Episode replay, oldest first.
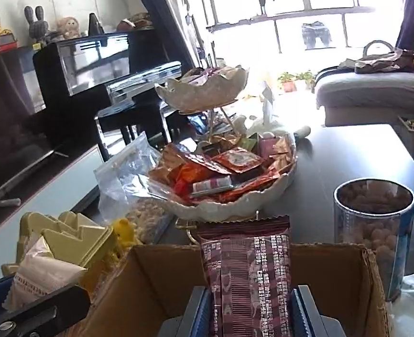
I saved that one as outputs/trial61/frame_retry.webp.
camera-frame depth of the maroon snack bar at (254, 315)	3.9 inches.
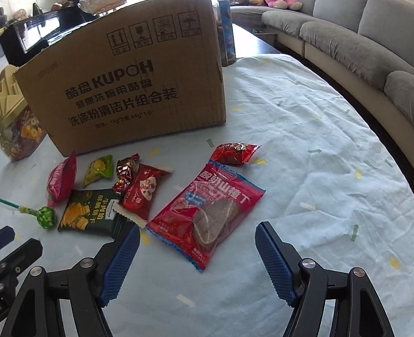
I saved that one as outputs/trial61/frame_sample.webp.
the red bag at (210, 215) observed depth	5.3 inches.
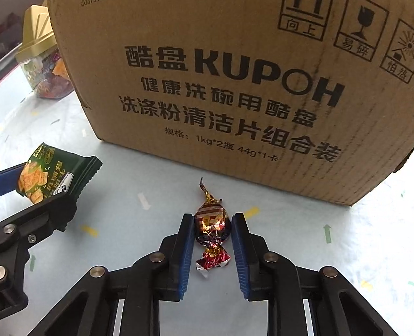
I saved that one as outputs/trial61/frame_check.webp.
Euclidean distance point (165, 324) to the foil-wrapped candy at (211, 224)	2.7 inches.
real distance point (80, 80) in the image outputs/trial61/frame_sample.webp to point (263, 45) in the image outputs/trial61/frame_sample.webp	19.6 inches.
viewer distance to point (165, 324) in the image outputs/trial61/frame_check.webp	3.6 inches.
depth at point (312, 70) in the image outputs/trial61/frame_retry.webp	144.0 inches.
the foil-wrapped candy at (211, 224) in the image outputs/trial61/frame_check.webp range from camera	4.3 inches.
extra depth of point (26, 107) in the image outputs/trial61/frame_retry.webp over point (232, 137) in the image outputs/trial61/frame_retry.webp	38.8 inches.
